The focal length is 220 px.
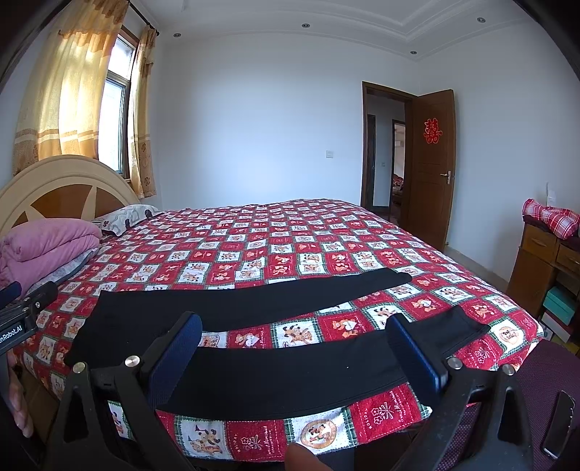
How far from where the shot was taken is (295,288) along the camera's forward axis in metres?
0.55

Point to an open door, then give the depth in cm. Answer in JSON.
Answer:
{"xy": [431, 167], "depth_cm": 220.0}

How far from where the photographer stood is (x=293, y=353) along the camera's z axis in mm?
343

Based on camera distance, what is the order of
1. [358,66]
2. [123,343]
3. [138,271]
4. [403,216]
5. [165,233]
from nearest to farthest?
1. [123,343]
2. [138,271]
3. [165,233]
4. [358,66]
5. [403,216]

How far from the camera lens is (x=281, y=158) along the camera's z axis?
236.0cm

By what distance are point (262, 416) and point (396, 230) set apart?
1.03m

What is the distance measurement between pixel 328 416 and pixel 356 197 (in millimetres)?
2672

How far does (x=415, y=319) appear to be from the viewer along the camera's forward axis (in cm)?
38.0

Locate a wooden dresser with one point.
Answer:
[544,265]

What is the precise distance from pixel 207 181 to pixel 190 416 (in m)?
2.46

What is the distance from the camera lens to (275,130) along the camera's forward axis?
7.305ft

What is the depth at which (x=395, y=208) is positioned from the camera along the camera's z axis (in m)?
4.09

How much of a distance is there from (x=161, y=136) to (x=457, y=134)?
3.37 metres

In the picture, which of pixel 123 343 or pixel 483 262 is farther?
pixel 483 262

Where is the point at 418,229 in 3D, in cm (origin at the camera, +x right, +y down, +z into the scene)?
(170.4, -27.2, 265.1)

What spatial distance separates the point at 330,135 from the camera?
2326 millimetres

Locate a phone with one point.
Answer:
(558,424)

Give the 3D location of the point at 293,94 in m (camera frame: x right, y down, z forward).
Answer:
(0.020, -1.760, 2.086)

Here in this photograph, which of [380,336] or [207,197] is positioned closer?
[380,336]

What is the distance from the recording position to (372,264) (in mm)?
685
